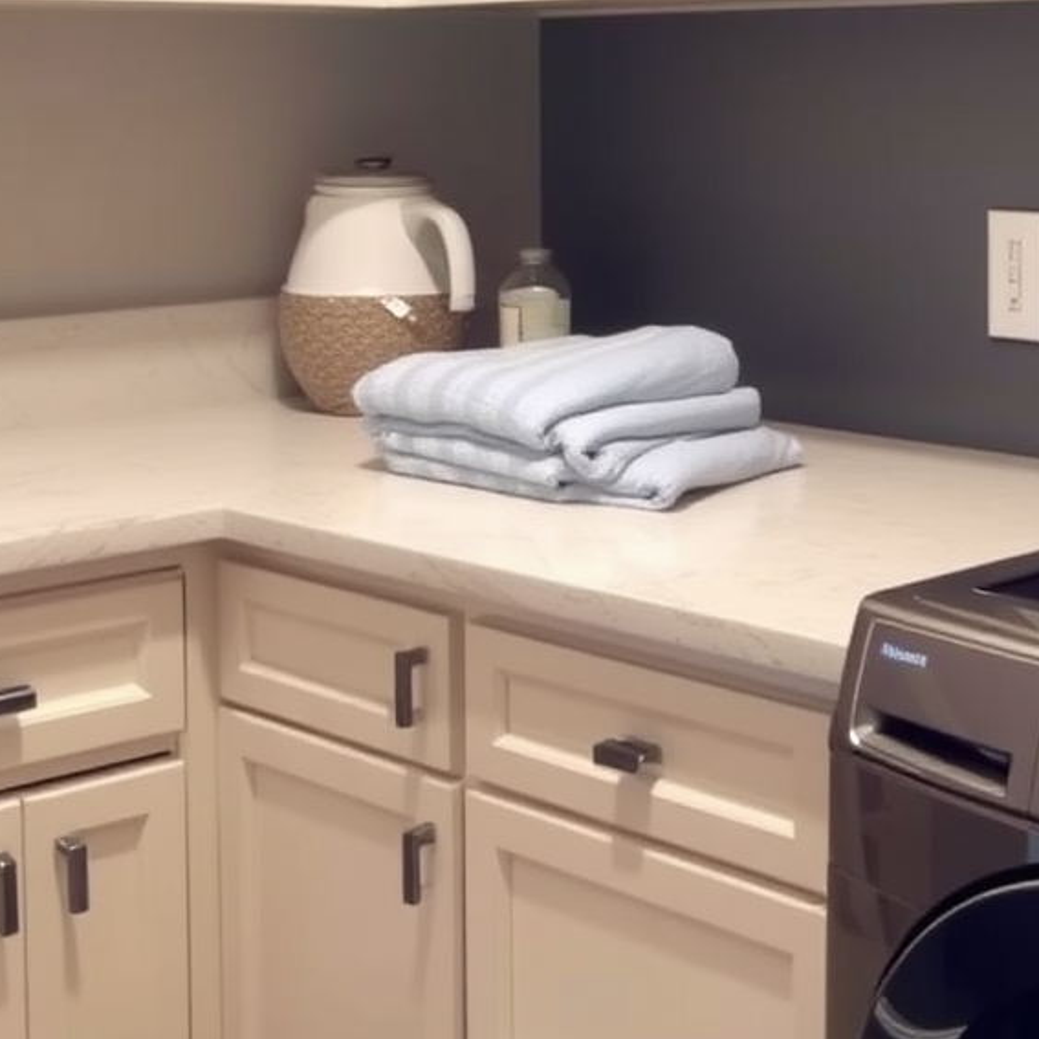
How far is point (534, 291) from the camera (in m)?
2.713
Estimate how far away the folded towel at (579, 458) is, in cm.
225.0
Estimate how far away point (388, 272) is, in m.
2.711
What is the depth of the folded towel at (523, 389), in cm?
228.9
